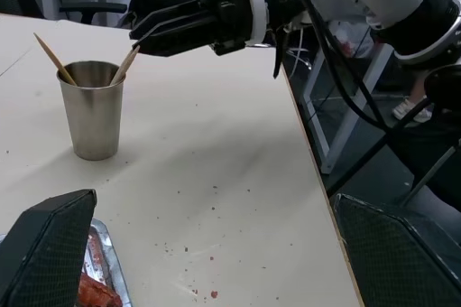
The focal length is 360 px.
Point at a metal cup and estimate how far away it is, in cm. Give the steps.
Location: (93, 104)
Edge pixels: (86, 61), (108, 157)
Span in the image = √((108 - 86)² + (157 - 61)²) = 98 px
Physical span ≈ 9.7 cm
Distance = focal length · physical span / span in the image = 360 · 9.7 / 98 = 35.6 cm
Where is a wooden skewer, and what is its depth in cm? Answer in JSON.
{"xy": [69, 77], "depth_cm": 33.5}
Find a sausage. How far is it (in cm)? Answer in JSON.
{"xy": [95, 295], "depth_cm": 23.3}
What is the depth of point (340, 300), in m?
0.273
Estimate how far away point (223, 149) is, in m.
0.413
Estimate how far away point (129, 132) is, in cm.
41.6
